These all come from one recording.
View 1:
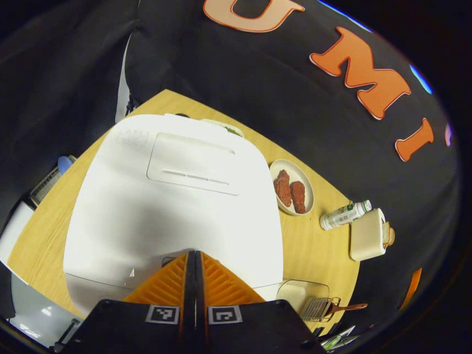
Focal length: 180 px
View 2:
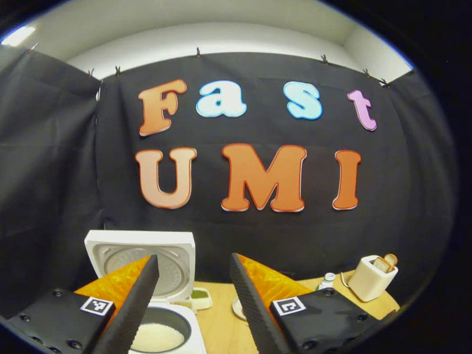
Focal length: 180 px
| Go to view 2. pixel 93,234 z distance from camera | 10.0 inches |
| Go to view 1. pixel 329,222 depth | 21.5 inches |
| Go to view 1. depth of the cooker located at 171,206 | 7.2 inches |
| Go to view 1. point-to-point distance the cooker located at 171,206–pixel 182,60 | 28.1 inches |
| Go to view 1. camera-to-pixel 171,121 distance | 9.6 inches |
